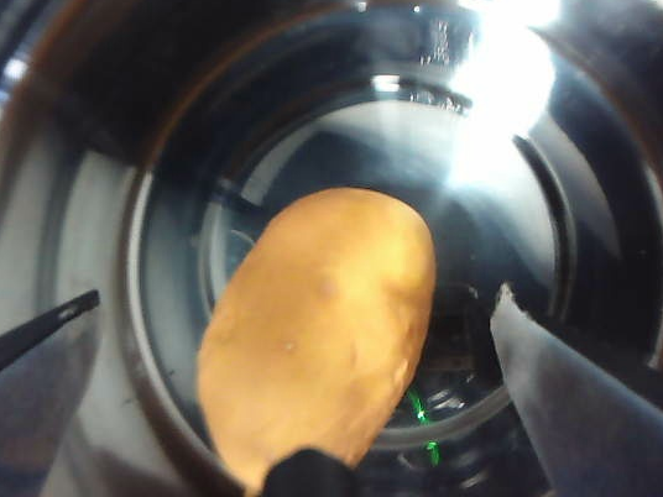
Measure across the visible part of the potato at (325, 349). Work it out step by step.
Physical size ~ 5.6 cm
Opposite edges: (219, 300), (408, 388)
Apparent size = sqrt((408 - 219)**2 + (388 - 300)**2) = 208 px
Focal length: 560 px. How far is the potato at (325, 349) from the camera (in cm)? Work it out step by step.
Distance = focal length * physical size / apparent size = 560 * 5.6 / 208 = 15.1 cm
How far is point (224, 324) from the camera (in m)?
0.152
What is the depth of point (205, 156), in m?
0.217
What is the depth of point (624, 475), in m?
0.089
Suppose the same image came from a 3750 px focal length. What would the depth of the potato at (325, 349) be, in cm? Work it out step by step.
Distance = focal length * physical size / apparent size = 3750 * 5.6 / 208 = 101.0 cm
